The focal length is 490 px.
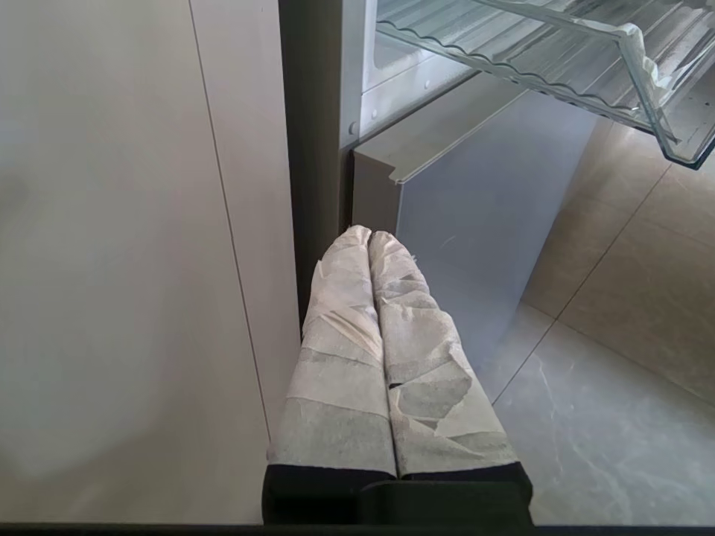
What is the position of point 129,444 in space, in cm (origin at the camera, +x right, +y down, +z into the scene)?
(-20.2, 15.6, 41.5)

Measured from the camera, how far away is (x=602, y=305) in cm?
135.9

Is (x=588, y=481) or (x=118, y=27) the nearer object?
(x=118, y=27)

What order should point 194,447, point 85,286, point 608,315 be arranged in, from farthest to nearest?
point 608,315
point 194,447
point 85,286

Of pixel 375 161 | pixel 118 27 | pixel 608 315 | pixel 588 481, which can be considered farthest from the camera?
pixel 608 315

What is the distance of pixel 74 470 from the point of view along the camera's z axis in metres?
0.38

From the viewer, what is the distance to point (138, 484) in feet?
1.49

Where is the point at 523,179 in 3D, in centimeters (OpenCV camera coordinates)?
(21.3, -11.5, 64.8)

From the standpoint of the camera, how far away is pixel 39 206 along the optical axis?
0.25m

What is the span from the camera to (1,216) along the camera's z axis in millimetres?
241

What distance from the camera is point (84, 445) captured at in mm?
371

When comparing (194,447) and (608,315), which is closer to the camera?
(194,447)

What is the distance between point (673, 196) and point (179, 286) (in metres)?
1.78

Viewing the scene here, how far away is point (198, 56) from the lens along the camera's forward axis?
0.945ft

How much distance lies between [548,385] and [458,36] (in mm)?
956

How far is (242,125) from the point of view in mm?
344

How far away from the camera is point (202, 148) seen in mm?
324

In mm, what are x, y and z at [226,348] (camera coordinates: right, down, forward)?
(-127, 78, 462)

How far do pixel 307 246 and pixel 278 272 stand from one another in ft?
0.17

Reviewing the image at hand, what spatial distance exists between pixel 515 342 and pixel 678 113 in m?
0.96

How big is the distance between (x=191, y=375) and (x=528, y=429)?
0.89m

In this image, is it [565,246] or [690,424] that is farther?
[565,246]

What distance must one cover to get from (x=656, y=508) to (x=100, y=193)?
1176 millimetres
